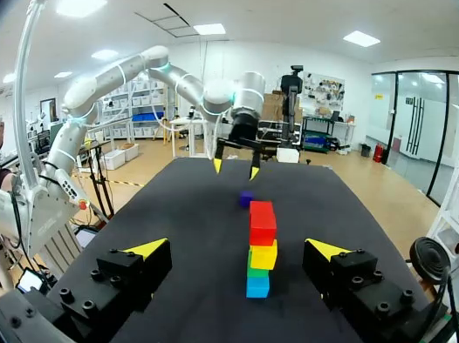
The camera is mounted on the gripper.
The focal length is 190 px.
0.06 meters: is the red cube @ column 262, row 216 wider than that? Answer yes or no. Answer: no
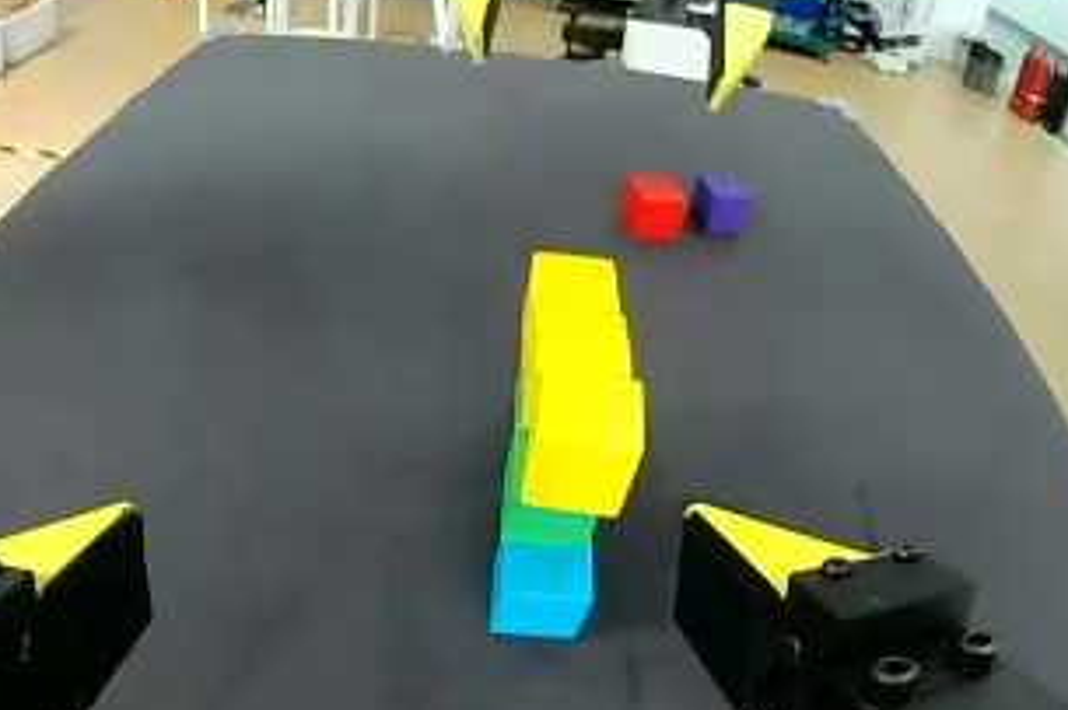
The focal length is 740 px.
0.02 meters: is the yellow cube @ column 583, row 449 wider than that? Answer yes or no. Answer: yes
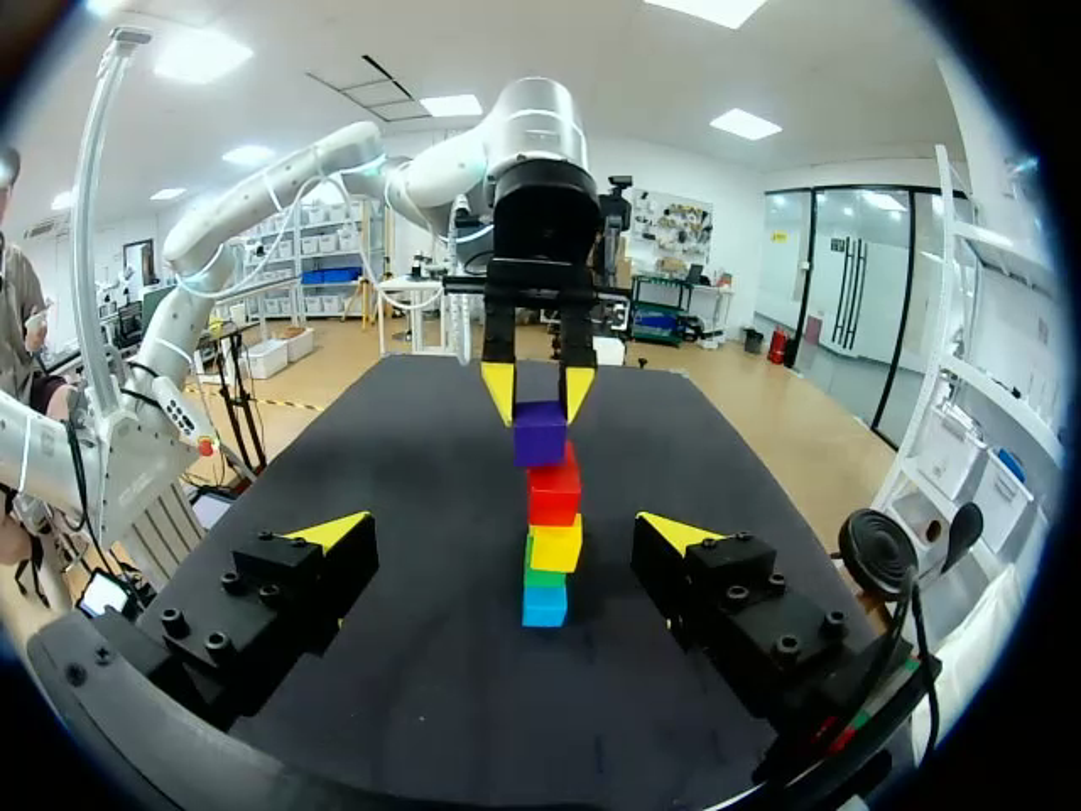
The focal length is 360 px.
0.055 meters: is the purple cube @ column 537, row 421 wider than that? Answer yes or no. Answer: no
